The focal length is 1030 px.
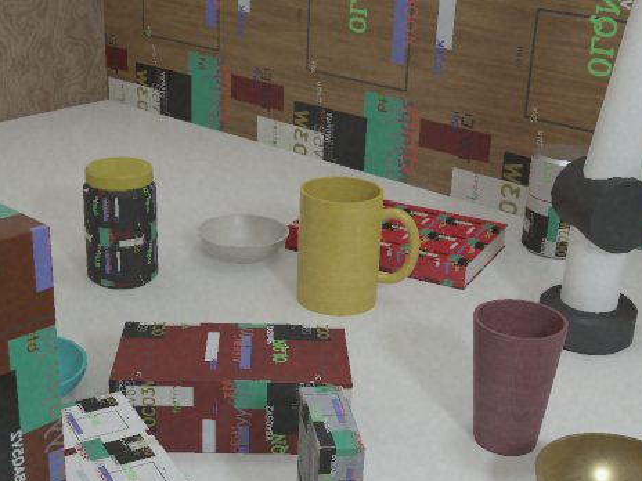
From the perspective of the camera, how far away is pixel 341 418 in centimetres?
62.0

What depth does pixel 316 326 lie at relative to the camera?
0.802 metres

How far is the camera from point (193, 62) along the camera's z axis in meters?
1.524

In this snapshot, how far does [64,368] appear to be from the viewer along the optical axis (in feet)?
2.711

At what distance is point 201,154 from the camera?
4.648 ft

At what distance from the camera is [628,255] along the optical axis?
3.719ft

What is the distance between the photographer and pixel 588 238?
0.881 metres

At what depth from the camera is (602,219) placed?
86.1 cm
